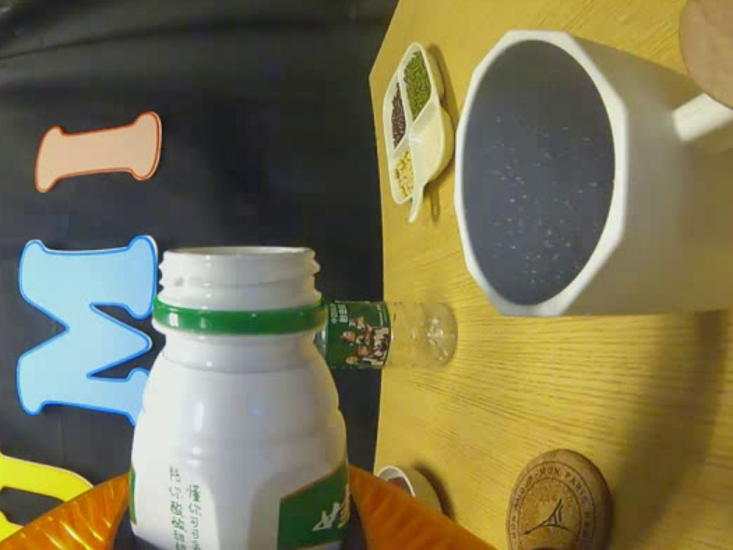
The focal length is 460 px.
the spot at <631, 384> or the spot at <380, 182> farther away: the spot at <380, 182>
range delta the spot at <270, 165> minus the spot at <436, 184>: 301 millimetres
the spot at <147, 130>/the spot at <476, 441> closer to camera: the spot at <476, 441>
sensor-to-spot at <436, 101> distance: 445 millimetres
